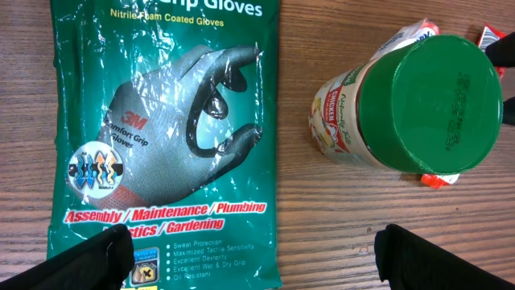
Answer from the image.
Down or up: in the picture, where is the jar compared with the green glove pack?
down
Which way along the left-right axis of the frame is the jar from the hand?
right
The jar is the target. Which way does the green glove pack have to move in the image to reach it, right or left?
right
